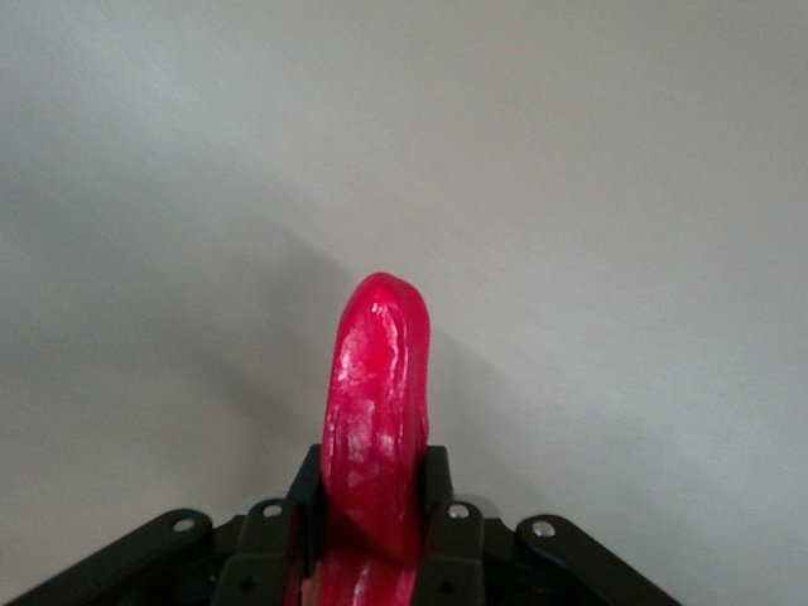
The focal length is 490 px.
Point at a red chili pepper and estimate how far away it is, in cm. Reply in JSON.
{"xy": [376, 423], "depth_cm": 13.1}
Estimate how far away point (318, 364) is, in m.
0.229
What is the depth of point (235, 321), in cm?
22.7
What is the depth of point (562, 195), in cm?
23.2
